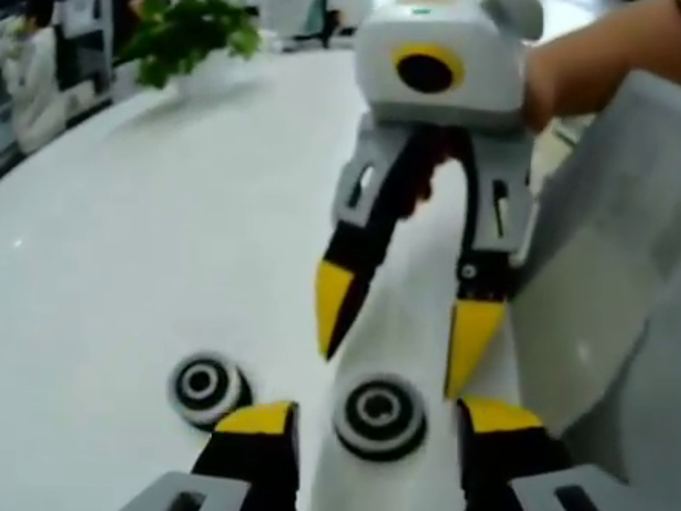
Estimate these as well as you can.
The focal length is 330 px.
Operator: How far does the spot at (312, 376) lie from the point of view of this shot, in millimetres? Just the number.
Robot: 170
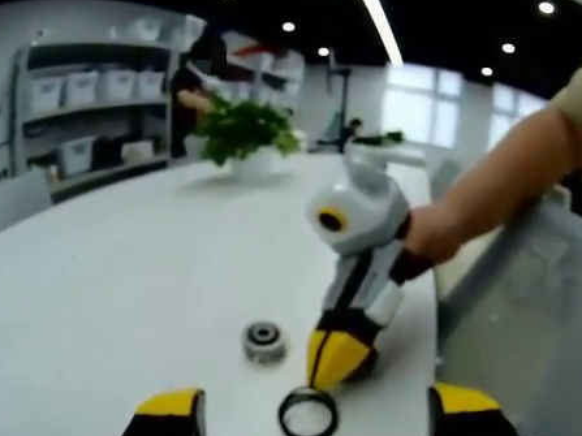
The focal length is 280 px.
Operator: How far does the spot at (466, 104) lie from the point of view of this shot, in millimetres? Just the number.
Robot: 3854
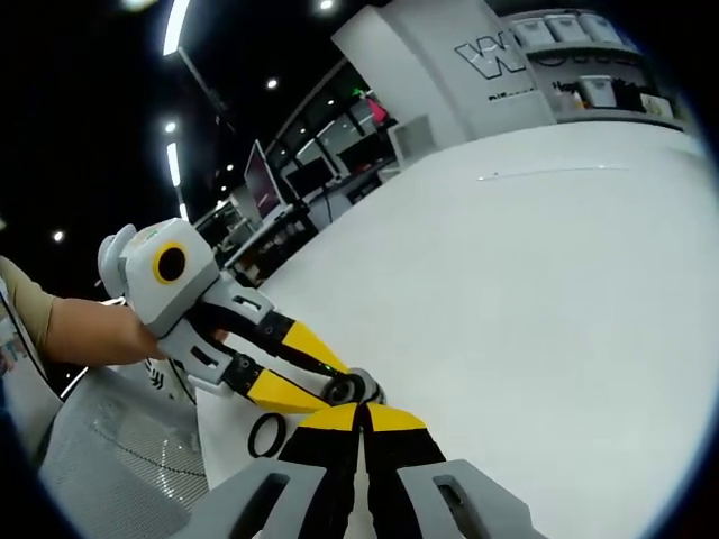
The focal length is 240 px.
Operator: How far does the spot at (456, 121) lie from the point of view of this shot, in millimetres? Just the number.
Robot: 1554
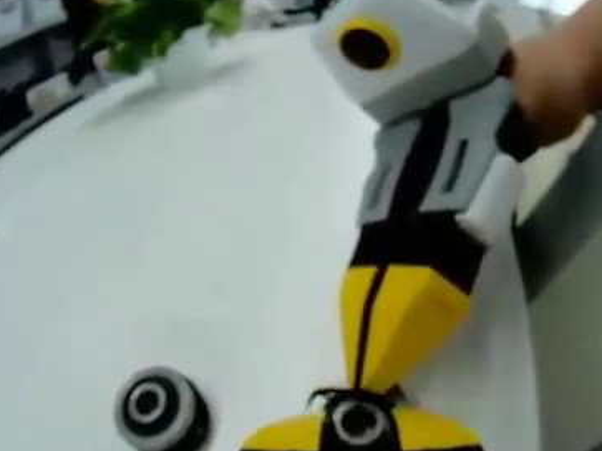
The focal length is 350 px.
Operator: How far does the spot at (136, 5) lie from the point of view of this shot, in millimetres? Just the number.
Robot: 544
